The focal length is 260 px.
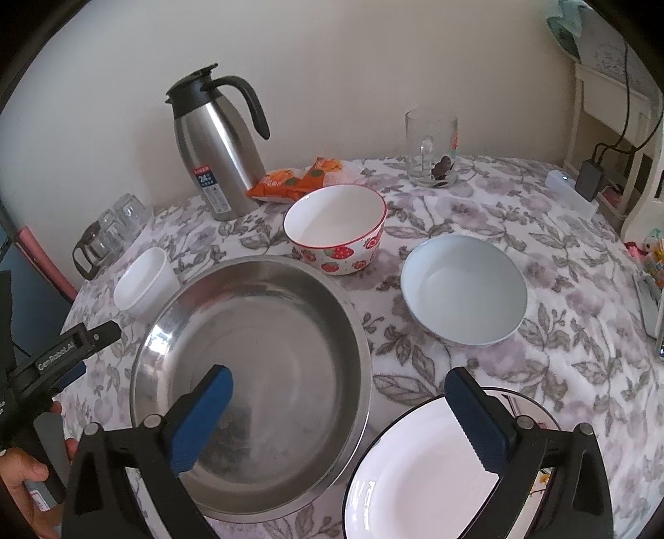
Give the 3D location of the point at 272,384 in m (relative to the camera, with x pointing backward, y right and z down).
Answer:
(-0.199, -0.054, 0.078)

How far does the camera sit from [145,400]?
0.593ft

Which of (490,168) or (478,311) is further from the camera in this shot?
(490,168)

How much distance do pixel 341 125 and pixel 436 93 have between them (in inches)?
8.01

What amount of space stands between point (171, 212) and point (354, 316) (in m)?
0.582

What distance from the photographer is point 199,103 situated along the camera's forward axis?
0.260 m

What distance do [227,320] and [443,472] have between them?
0.792 feet

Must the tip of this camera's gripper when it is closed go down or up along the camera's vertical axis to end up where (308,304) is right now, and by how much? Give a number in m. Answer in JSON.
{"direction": "up", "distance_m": 0.026}

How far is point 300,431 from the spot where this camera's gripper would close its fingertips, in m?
0.089

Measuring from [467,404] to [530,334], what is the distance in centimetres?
18.4

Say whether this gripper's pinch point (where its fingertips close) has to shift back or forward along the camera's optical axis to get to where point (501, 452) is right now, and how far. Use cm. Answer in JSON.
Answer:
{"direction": "back", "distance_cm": 7.6}

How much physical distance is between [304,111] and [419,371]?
48.4 cm

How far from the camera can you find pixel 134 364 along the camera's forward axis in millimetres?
192

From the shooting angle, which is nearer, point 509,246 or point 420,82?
point 509,246

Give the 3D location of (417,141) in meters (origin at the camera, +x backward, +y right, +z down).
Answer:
(-0.307, 0.116, -0.217)

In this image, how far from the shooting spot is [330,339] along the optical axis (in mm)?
203

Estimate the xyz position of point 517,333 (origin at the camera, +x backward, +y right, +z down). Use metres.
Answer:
(-0.201, 0.176, 0.040)

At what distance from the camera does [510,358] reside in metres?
0.188

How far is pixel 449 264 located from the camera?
230 millimetres

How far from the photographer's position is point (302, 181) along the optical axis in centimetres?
36.6

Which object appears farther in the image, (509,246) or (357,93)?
(357,93)

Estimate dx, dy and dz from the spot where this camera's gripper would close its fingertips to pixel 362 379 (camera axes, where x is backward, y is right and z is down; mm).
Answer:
(-25, 15, 19)

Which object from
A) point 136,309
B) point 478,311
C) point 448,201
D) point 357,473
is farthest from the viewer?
point 448,201

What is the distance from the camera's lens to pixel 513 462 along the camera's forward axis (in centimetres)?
4.4

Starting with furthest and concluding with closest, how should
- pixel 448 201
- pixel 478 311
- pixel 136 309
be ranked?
pixel 448 201 → pixel 136 309 → pixel 478 311

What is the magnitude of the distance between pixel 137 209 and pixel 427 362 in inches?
27.39

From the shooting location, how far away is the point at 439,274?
232mm
